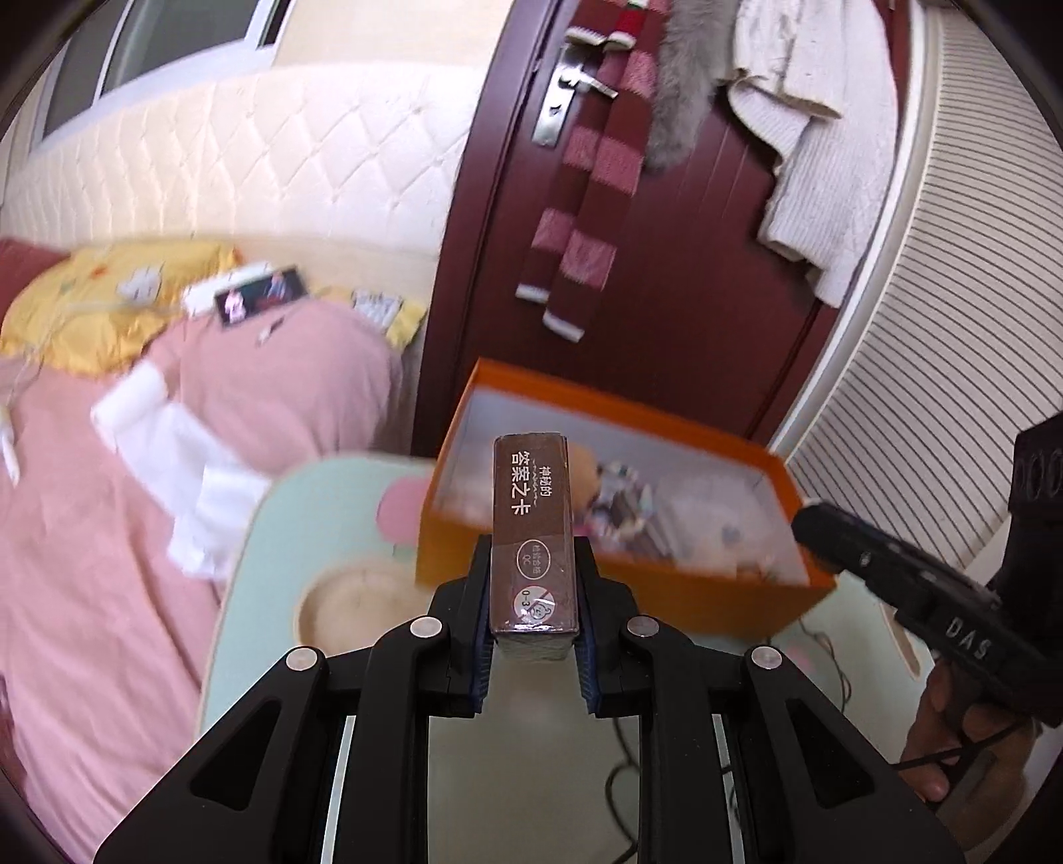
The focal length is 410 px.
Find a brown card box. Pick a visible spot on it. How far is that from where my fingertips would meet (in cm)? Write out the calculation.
Where the fingertips would meet: pixel (527, 551), depth: about 13.1 cm
Brown card box: pixel (532, 526), depth: about 9.4 cm
Ahead = object depth - fingertip depth = 9.4 - 13.1 = -3.7 cm
Right of the fingertips: about 0.1 cm
Down from the fingertips: about -1.6 cm
Straight-line distance = sqrt(ahead^2 + right^2 + down^2) = sqrt((-3.7)^2 + 0.1^2 + (-1.6)^2) = 4.0 cm
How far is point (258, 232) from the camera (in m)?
0.56
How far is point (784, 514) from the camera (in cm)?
25.4
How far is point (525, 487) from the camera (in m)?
0.10
